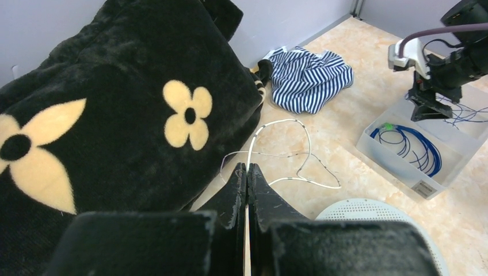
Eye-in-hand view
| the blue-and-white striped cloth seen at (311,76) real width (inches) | 8.2 |
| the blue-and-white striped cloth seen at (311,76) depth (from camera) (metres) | 0.625 |
